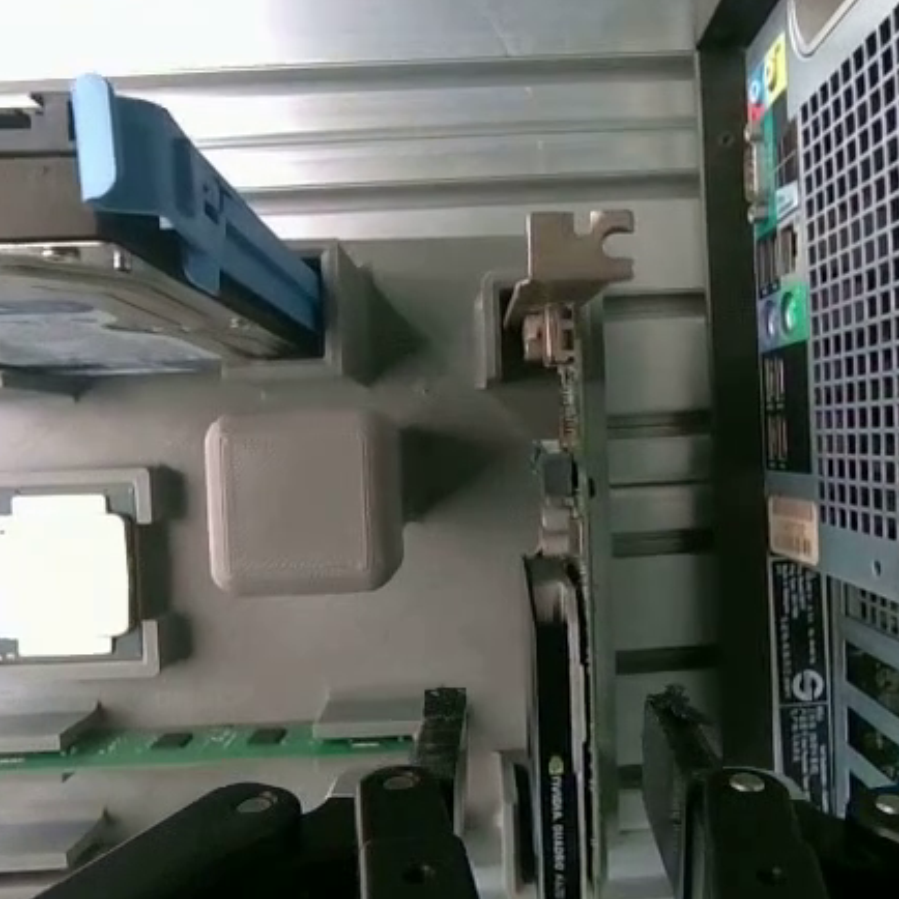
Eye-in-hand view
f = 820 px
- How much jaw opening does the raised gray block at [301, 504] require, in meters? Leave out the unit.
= 0.030
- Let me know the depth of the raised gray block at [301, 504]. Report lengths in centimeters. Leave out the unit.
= 12.7
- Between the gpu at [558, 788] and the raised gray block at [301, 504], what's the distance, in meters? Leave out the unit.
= 0.108
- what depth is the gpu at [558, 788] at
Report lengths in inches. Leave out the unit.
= 7.7
